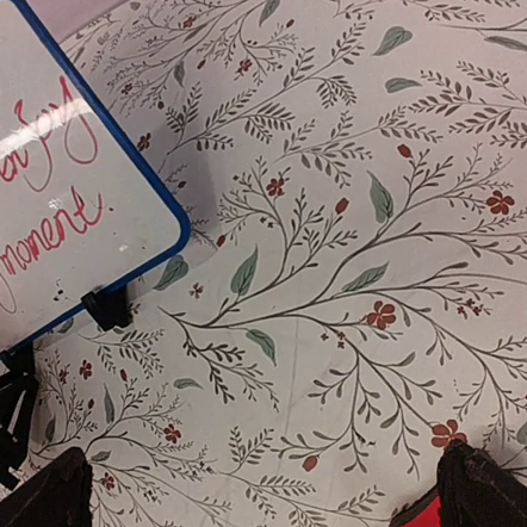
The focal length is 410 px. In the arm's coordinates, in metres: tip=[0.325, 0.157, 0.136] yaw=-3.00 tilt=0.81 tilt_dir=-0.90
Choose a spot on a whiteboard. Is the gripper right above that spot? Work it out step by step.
Whiteboard: at (20, 205)
Going straight down, the gripper lands at: (377, 408)
Error right in the image ~ -0.209 m
Error up in the image ~ 0.133 m
Image right, in the arm's axes = (cos(yaw), sin(yaw)) = (cos(-3.00), sin(-3.00)) = (-0.990, -0.141)
Image up, in the arm's axes = (-sin(yaw), cos(yaw)) = (0.141, -0.990)
Move = error right * image right + error up * image up = -0.209 * (-0.990, -0.141) + 0.133 * (0.141, -0.990) = (0.226, -0.102) m
Target = tip + move = (0.325, 0.157) + (0.226, -0.102) = (0.551, 0.055) m
Length of the move = sqrt(0.226**2 + (-0.102)**2) = 0.248 m
Lined up (within 0.02 m)? 0.248 >= 0.02, so no
